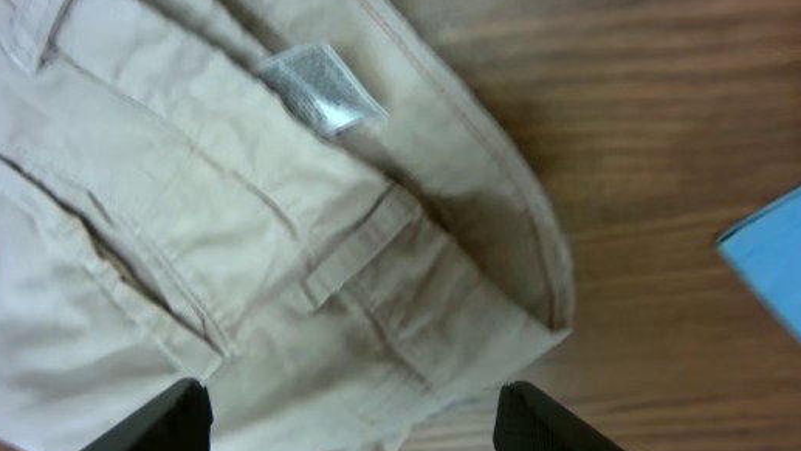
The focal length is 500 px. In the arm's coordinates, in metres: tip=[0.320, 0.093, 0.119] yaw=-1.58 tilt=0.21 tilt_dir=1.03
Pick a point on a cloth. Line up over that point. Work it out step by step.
Cloth: pixel (127, 239)
Spot straight below the gripper: (405, 224)
Gap right in the picture ~ -0.128 m
Gap up in the picture ~ -0.018 m
Picture right, in the arm's axes = (cos(yaw), sin(yaw)) = (cos(-1.58), sin(-1.58)) = (-0.009, -1.000)
Picture up, in the arm's axes = (-sin(yaw), cos(yaw)) = (1.000, -0.009)
Move = gap right * picture right + gap up * picture up = -0.128 * (-0.009, -1.000) + (-0.018) * (1.000, -0.009) = (-0.017, 0.128) m
New position = tip + move = (0.320, 0.093) + (-0.017, 0.128) = (0.303, 0.221) m
Length of the move = sqrt((-0.017)**2 + 0.128**2) = 0.129 m
Lined up before moving (within 0.02 m)? 0.129 >= 0.02, so no
